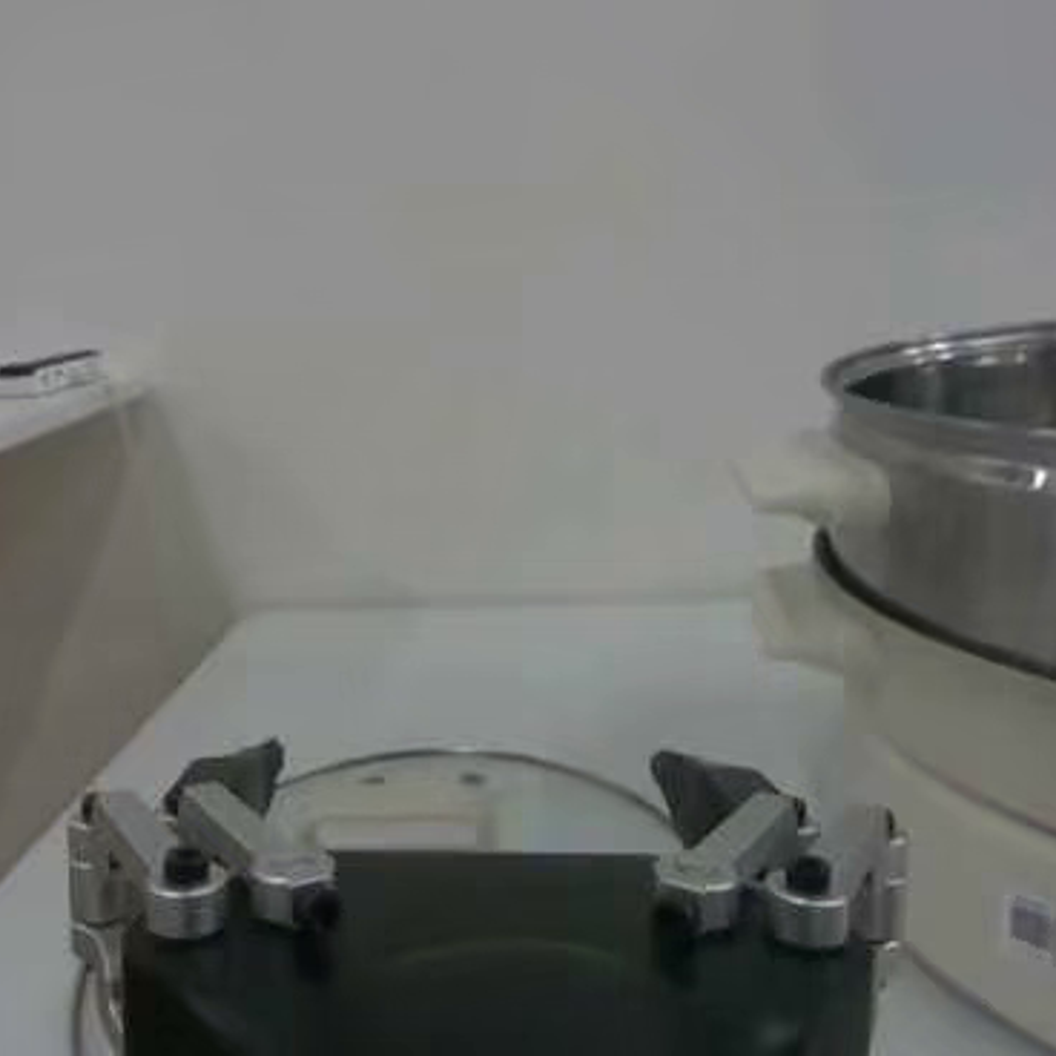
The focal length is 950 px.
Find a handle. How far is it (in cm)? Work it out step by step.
Pixel: (804, 477)
Endpoints: (738, 479), (885, 479)
Apparent span = 885 - 738 = 147 px
Actual span ≈ 5.0 cm
Depth = focal length · actual span / apparent span = 950 · 5.0 / 147 = 32.3 cm
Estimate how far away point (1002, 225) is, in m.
0.634
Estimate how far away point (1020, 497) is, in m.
0.281
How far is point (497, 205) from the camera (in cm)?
69.1
